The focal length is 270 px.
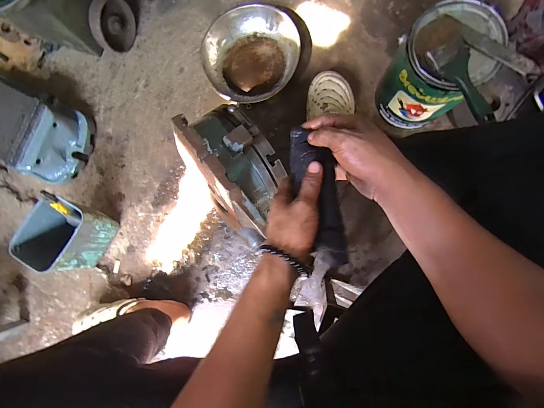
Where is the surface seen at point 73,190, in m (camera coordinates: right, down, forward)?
(-0.586, -0.040, 0.785)

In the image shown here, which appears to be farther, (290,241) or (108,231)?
(108,231)

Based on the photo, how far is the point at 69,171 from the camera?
764 mm

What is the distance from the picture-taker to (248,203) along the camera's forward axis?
1.403 feet

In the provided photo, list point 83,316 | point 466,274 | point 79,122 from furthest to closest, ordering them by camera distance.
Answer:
point 79,122 > point 83,316 > point 466,274

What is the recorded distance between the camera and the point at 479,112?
0.476 m

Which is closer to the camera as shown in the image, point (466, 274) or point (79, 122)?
point (466, 274)

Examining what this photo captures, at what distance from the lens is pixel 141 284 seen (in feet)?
2.418

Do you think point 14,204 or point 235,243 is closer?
point 235,243

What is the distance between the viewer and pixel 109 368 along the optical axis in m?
0.286

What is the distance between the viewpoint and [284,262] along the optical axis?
0.269 m

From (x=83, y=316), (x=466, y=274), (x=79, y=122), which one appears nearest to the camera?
(x=466, y=274)

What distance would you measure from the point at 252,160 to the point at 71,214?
20.14 inches

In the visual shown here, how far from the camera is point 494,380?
0.837 feet

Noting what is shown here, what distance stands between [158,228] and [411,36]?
2.374 ft

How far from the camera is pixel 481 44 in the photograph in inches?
19.86

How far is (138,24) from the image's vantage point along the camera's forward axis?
31.93 inches

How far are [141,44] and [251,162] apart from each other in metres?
0.662

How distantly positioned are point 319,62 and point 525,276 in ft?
2.290

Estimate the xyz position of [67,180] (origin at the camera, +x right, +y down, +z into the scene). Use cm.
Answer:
(-59.5, -6.8, 77.4)

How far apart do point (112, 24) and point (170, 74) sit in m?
0.192

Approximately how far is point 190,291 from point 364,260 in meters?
0.464

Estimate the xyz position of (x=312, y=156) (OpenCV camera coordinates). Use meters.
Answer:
(0.048, -0.057, 0.329)
